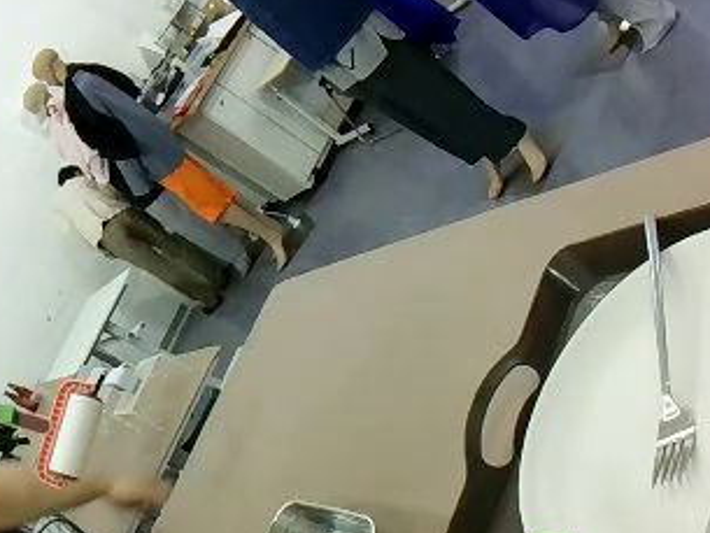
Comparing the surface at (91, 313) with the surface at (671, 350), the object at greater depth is the surface at (91, 313).
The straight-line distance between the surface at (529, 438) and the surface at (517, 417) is 66 millimeters.
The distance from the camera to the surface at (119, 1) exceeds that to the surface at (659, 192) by 4765 millimeters.
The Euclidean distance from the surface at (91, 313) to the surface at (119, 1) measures 2331 millimeters.
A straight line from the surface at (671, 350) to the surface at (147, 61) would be 4966 millimeters long.
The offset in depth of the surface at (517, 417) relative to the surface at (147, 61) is -4431 millimeters.
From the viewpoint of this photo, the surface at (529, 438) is 570 millimeters away.
